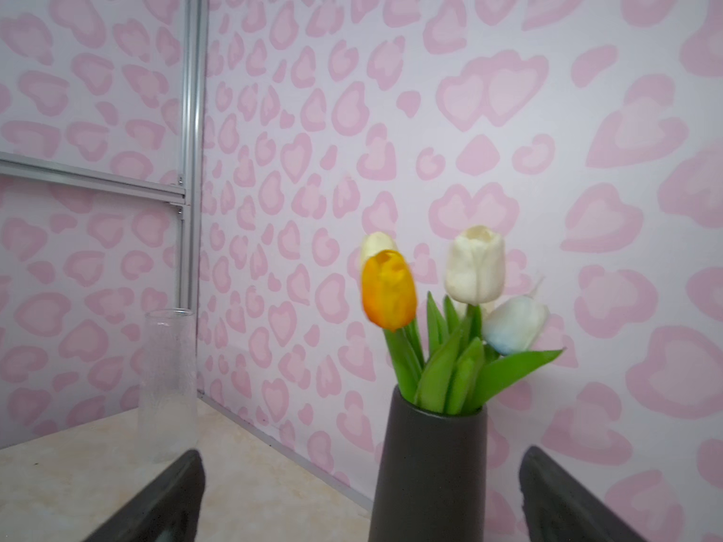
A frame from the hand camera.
Between the black vase and the cream tulip at (477, 271), the one more in the foreground is the cream tulip.
From the camera's viewpoint, the closer of the green leaf at (470, 361) and the orange tulip at (388, 285) is the orange tulip.
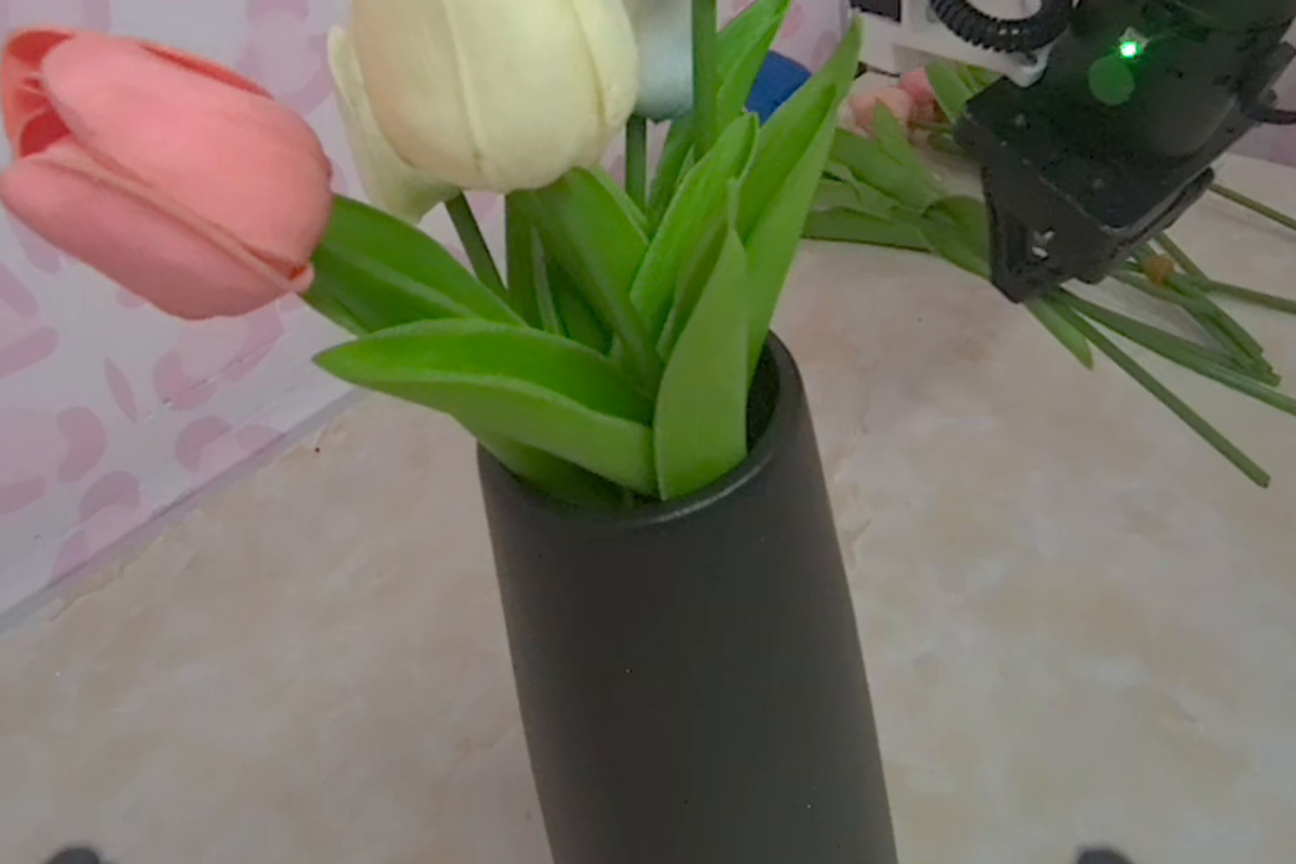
Between the dark vase and the pink tulip at (166, 171), the one more in the foreground is the pink tulip.
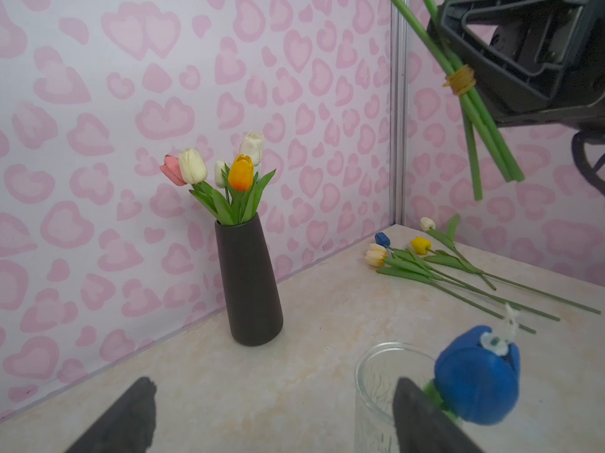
Between the blue tulip at (476, 378) and the orange tulip at (241, 174), the one more in the foreground is the blue tulip.
